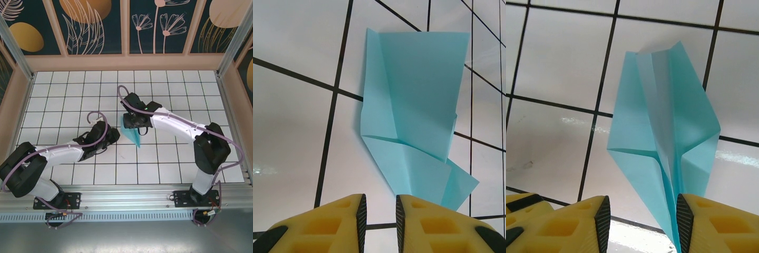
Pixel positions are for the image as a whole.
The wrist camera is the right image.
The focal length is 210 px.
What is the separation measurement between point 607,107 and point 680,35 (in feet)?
0.33

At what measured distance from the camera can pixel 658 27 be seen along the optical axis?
8.02 inches

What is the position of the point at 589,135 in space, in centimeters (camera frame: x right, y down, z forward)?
(-4.4, 1.0, 21.5)

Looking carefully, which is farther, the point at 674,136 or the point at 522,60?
the point at 522,60

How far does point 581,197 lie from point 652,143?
93mm

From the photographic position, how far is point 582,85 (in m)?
0.22

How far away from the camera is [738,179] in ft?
0.62

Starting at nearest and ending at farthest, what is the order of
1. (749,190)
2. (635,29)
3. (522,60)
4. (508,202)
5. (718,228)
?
(718,228) < (508,202) < (749,190) < (635,29) < (522,60)

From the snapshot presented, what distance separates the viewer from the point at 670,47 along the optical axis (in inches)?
7.92

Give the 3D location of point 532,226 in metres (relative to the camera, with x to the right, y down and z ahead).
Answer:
(-0.032, 0.032, 0.066)

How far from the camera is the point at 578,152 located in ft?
0.71

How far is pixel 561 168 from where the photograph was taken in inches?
8.68

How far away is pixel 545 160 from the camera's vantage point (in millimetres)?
224

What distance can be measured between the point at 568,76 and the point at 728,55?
159mm

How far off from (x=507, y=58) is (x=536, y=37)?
0.04 metres

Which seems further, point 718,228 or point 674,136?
point 674,136

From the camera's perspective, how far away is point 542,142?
0.738ft
